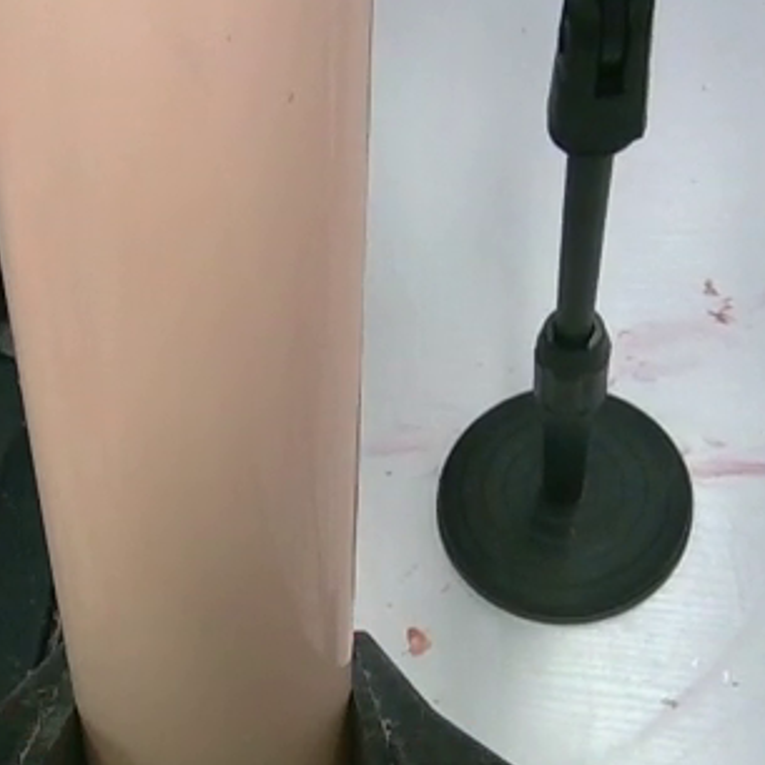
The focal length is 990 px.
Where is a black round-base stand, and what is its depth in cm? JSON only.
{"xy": [575, 563], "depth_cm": 41.9}
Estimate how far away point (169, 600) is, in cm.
9.2
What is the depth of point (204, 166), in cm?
7.3
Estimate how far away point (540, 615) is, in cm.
42.2
